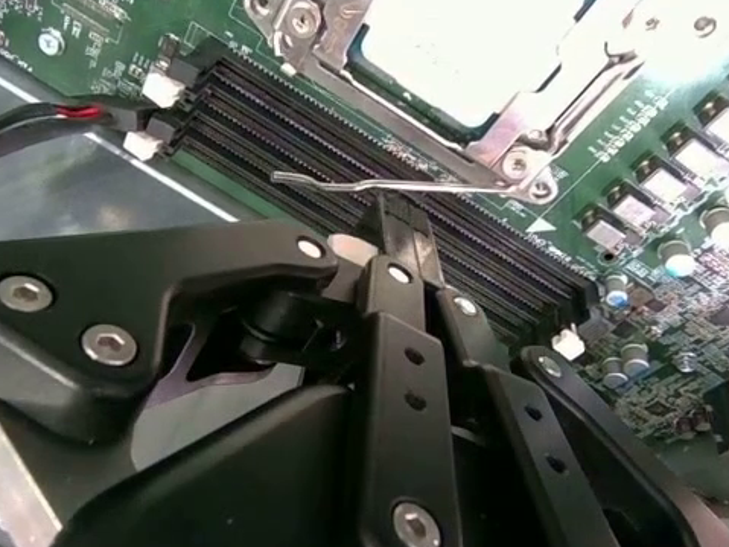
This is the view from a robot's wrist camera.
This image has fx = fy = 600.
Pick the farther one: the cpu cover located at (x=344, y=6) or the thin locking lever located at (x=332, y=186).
thin locking lever
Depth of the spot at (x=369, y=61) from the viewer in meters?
0.16
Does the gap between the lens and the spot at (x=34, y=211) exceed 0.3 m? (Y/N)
N
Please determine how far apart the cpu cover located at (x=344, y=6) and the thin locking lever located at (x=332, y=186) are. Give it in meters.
0.06
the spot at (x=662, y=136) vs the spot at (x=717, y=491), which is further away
spot at (x=717, y=491)
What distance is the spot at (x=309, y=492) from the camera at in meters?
0.07
